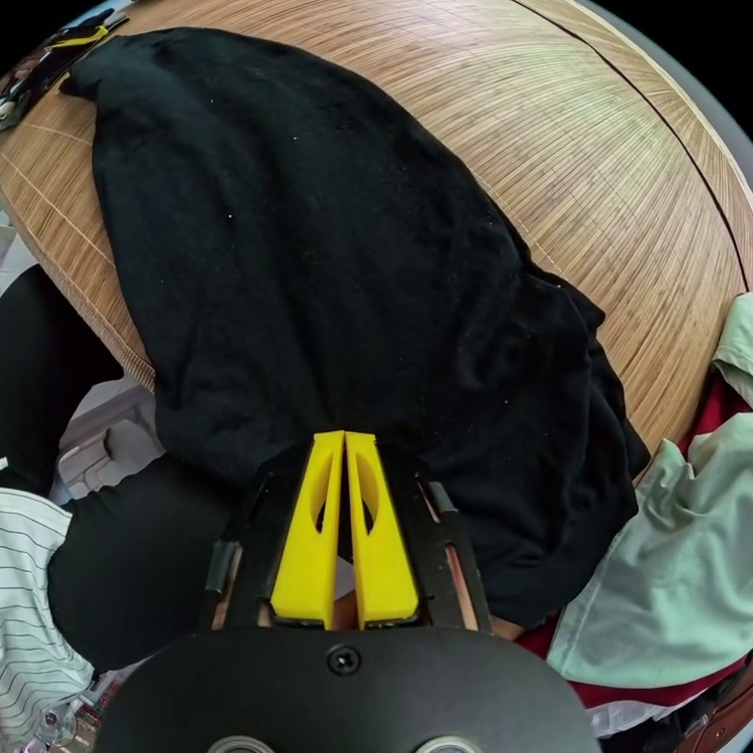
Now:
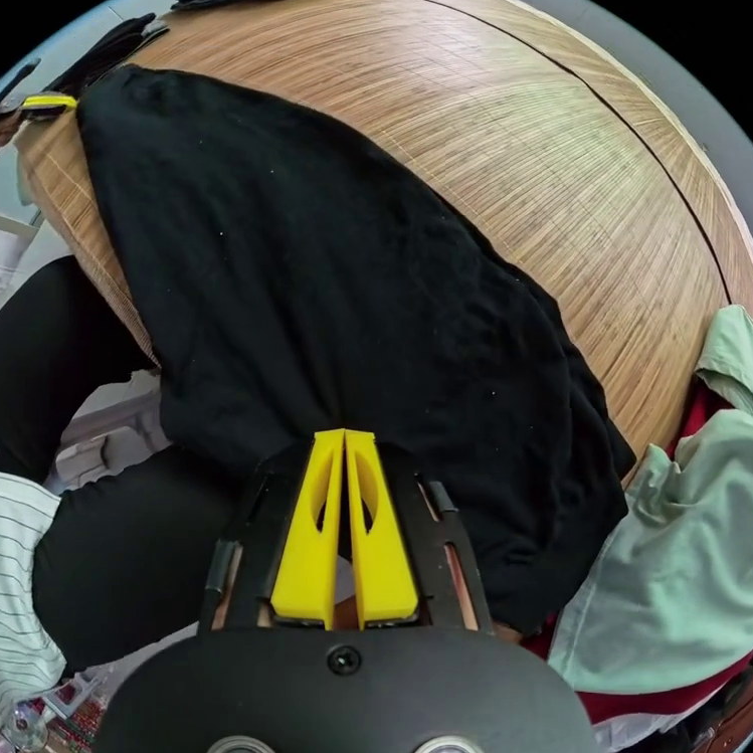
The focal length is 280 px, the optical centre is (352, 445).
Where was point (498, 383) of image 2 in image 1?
[512, 388]
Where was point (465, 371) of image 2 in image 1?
[477, 375]
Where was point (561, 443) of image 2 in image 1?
[576, 450]
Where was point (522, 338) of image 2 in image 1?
[541, 337]
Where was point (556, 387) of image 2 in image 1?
[575, 391]
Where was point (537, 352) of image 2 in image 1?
[557, 353]
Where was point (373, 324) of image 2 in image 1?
[371, 324]
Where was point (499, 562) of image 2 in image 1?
[505, 567]
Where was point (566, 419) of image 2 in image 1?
[584, 425]
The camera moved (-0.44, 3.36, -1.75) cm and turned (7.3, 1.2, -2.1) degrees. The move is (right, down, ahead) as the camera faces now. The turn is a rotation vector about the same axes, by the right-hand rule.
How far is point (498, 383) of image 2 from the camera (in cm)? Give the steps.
In image 1: (512, 388)
Lens distortion: too large to triangulate
Depth by eye ≈ 19.1 cm
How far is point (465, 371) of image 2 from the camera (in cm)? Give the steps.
In image 1: (477, 375)
Lens distortion: too large to triangulate
Depth by eye ≈ 19.2 cm
